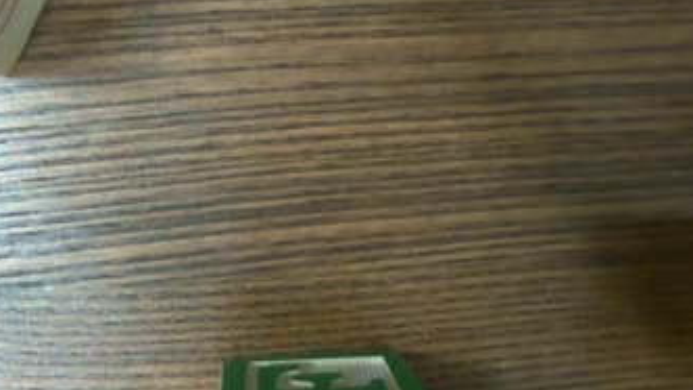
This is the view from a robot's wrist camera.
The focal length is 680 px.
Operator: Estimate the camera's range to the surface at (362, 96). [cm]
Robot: 11.3 centimetres or so.
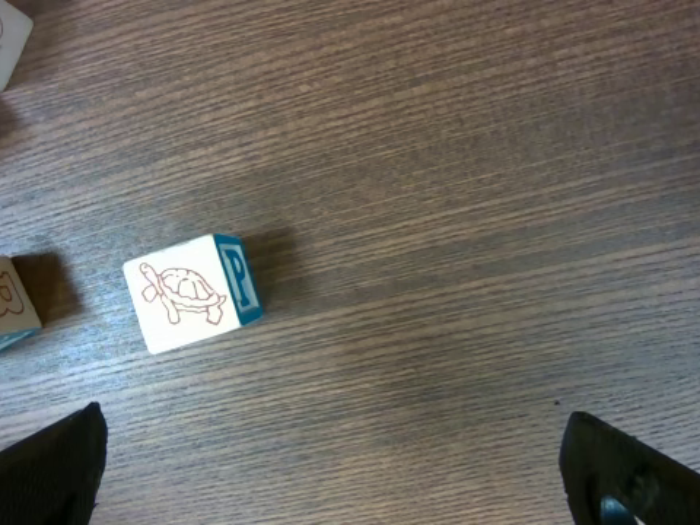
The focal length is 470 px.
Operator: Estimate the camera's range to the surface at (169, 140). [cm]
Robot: 17.2 centimetres or so.
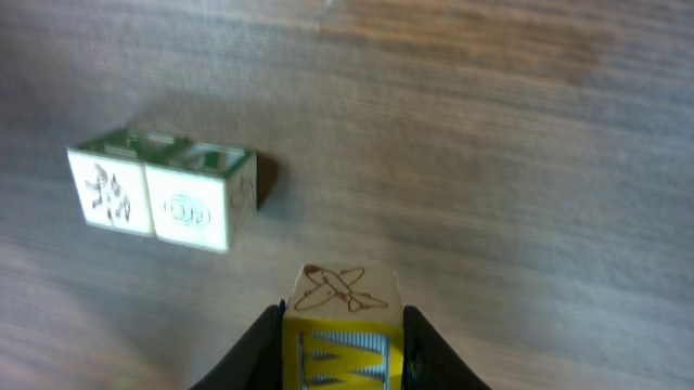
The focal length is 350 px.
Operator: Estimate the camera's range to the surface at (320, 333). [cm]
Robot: 8.2 centimetres or so.
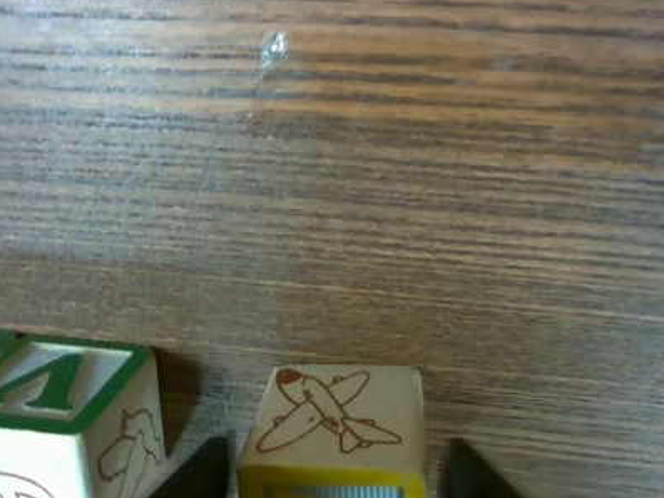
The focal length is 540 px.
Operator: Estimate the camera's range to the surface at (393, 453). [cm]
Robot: 8.3 centimetres or so.
